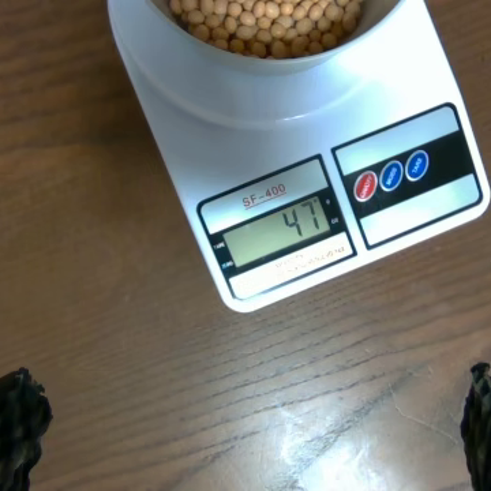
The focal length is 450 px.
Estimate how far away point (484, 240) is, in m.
0.25
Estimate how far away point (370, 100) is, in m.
0.22
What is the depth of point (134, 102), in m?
0.24
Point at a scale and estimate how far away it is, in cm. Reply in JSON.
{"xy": [322, 156], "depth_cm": 22.2}
